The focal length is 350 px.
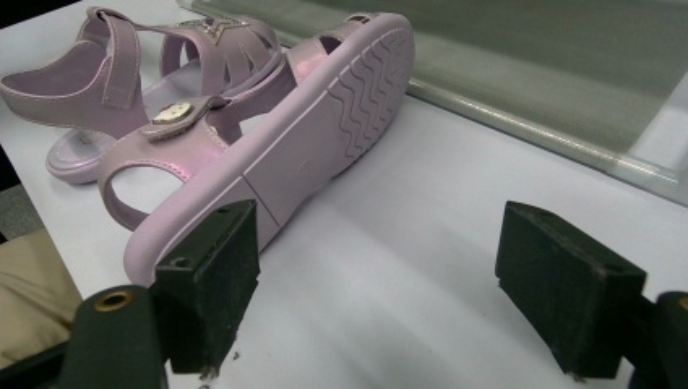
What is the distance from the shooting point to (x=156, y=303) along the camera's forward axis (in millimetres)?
64

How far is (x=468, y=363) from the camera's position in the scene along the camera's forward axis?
0.126 meters

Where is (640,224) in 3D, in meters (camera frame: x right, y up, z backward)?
(0.128, -0.013, -0.151)

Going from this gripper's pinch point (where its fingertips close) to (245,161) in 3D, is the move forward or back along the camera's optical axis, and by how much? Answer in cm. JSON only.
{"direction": "forward", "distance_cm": 2.0}

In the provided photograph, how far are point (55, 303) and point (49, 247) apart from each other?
57 millimetres

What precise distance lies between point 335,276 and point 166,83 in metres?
0.213

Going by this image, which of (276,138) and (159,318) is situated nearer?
(159,318)

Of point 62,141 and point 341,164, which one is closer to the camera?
point 341,164

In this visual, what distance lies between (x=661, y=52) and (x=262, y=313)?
284 millimetres

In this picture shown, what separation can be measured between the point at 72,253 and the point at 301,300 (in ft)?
0.440

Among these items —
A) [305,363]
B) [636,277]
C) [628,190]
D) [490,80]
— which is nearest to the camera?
[636,277]

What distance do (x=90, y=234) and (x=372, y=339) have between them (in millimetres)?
168

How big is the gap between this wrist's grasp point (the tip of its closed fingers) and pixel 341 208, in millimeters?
69

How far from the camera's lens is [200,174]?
0.129 metres

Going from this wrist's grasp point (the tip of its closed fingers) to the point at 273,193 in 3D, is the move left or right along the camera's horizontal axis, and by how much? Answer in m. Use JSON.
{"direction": "left", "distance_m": 0.039}

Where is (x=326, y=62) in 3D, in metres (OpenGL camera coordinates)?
(-0.007, 0.054, -0.145)

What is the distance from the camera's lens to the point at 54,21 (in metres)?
0.438

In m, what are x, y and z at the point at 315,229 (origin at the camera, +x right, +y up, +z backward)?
(-0.014, -0.017, -0.175)

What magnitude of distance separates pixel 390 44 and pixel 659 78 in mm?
170

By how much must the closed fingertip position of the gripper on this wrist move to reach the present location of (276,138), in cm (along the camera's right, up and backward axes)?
(-3.5, 2.8, -2.6)

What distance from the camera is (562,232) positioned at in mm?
79

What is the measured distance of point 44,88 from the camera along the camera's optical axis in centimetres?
19.6

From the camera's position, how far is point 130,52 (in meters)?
0.198

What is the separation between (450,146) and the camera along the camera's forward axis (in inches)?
7.80

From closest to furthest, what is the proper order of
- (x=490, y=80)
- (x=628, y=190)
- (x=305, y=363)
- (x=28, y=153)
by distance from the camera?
(x=305, y=363) < (x=628, y=190) < (x=490, y=80) < (x=28, y=153)

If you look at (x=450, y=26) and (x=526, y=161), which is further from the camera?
(x=450, y=26)

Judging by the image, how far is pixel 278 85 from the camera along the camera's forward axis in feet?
0.605
